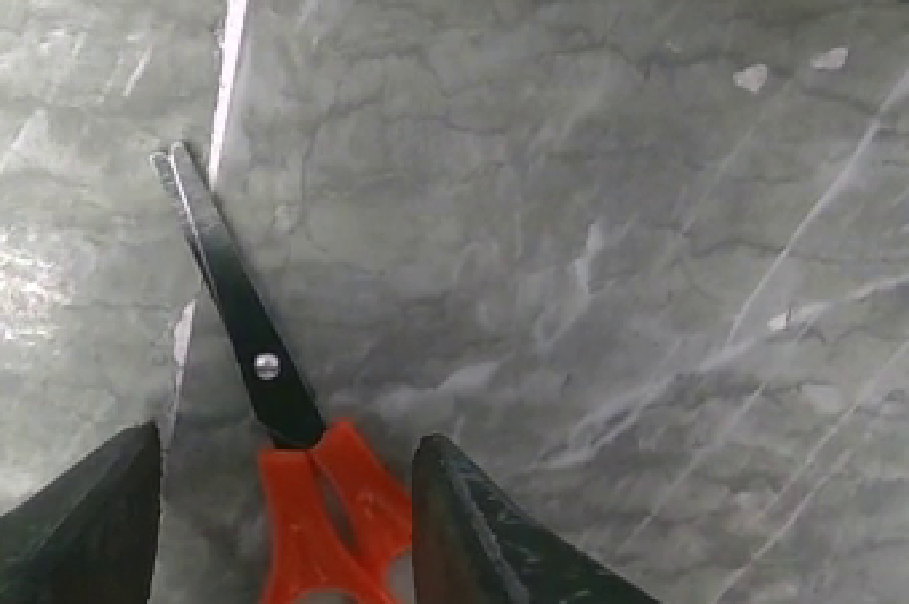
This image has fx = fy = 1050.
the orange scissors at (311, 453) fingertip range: 0.5 centimetres
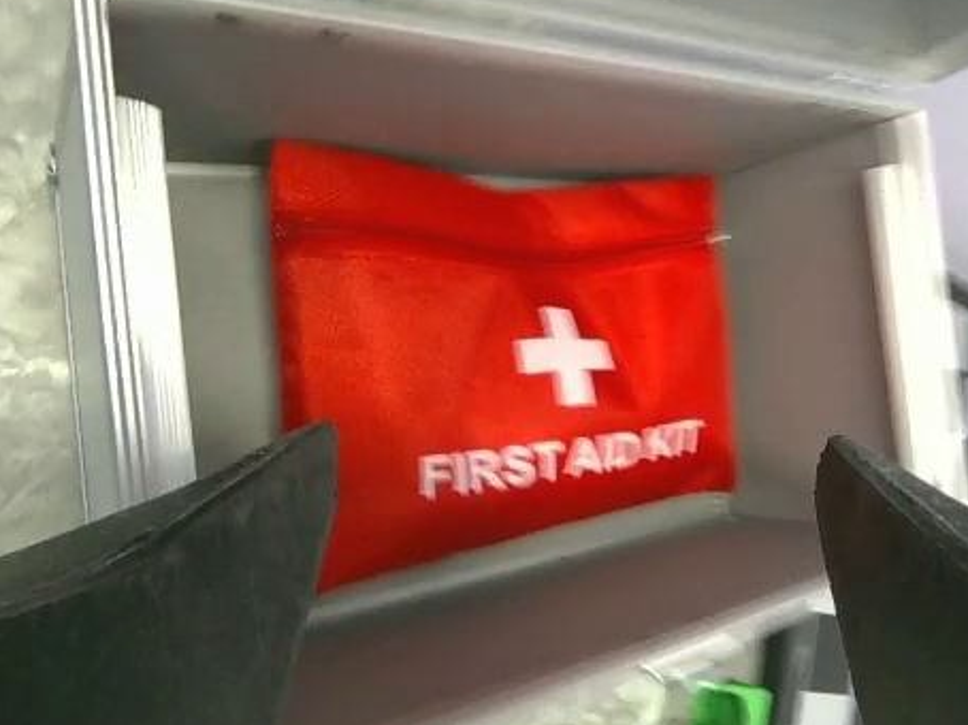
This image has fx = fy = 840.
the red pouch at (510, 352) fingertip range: 13.7 centimetres
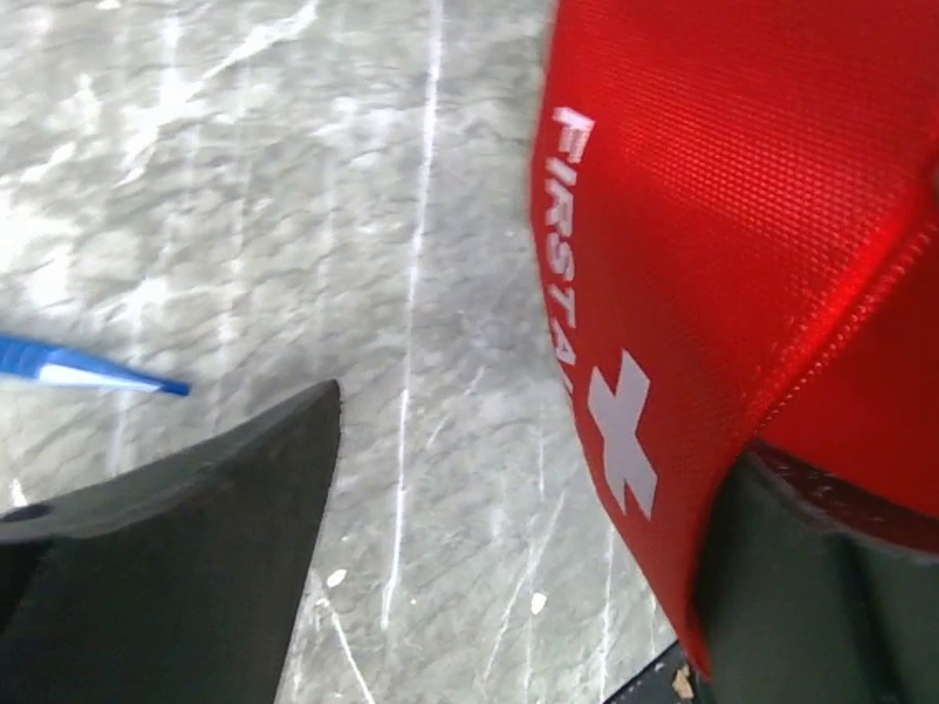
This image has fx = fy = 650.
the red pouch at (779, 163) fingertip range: 7.8 centimetres
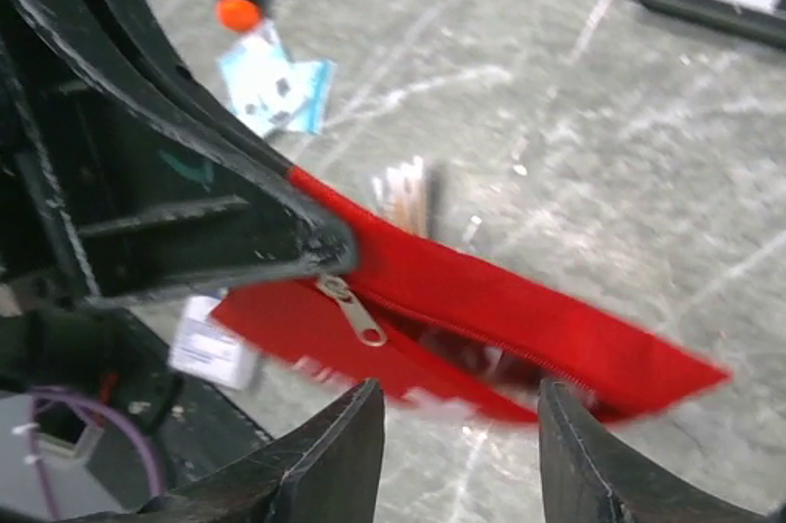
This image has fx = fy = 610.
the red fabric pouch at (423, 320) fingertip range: 5.1 centimetres
